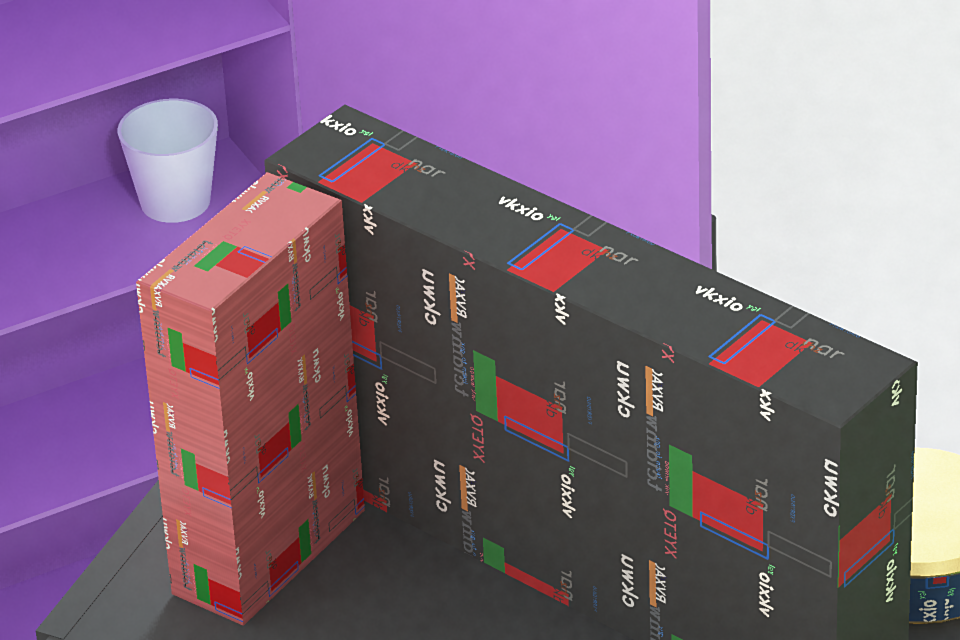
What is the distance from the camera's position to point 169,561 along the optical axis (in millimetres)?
1754

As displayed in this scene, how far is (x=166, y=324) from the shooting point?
1665 mm

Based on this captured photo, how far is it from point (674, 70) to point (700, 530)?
1.330 m

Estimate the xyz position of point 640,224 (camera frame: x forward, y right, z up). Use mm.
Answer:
(3082, 123, 73)

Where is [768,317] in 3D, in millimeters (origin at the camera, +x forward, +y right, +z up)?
(1629, 117, 1)

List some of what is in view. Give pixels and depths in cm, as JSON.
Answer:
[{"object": "box", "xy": [612, 407], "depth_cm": 166.0}]

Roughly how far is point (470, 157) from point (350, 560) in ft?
4.720

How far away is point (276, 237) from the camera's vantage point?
5.516 feet

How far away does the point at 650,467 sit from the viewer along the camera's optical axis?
1.663 meters

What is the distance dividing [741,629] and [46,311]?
1723mm

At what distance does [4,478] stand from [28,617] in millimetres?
209

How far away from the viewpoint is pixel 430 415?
5.729ft

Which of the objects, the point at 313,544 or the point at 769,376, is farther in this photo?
the point at 313,544

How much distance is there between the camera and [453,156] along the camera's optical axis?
5.667 feet

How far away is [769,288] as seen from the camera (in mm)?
3998

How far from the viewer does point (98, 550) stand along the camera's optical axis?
12.166ft
